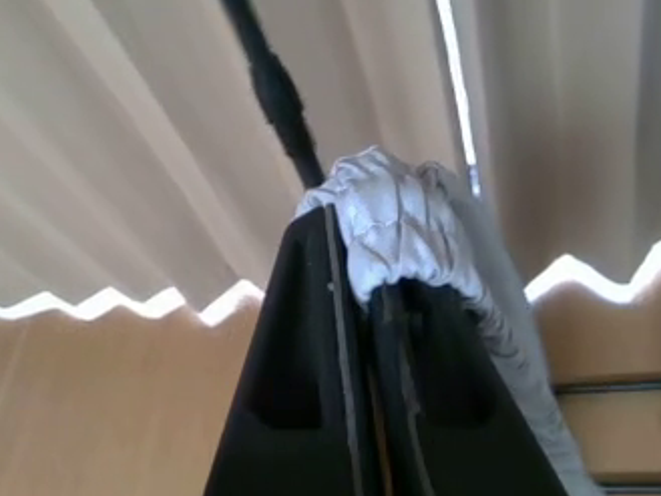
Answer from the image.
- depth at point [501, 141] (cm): 90
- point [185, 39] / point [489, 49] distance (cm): 36
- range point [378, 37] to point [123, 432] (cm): 98
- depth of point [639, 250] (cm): 112
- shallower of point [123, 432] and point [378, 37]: point [378, 37]
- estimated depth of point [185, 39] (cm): 80
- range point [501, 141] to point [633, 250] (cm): 38
